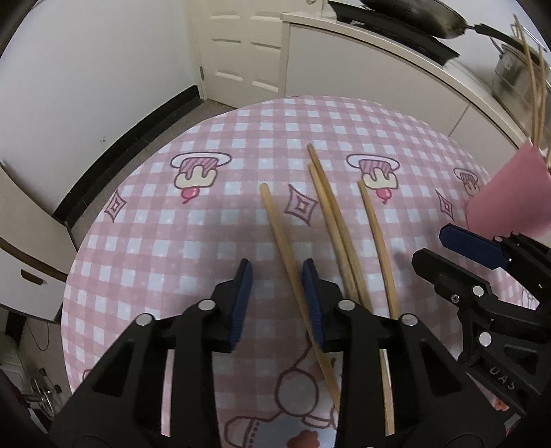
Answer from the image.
(1) Distance from camera: which is greater, the single chopstick at pixel [375, 234] or the surface at [370, 323]?
Solution: the single chopstick at pixel [375, 234]
(2) Find how much deeper the surface at [325, 62] is than the pink checked cloth at pixel [145, 241] in this image. I need it in cm.
Solution: 21.4 centimeters
(3) Calculate the distance from the pink checked cloth at pixel [145, 241] to the single chopstick at pixel [375, 234]. I need it in cm.
Solution: 16.5 centimeters
(4) Looking at this photo, is the surface at [454, 205] or the surface at [446, 150] farther from where the picture was taken?
Solution: the surface at [446, 150]
(5) Out of the surface at [267, 237] and the surface at [179, 146], which is closer in?
Solution: the surface at [267, 237]
(6) How far from the camera would you say the surface at [422, 165] is, in cm?
Solution: 17.9 centimeters
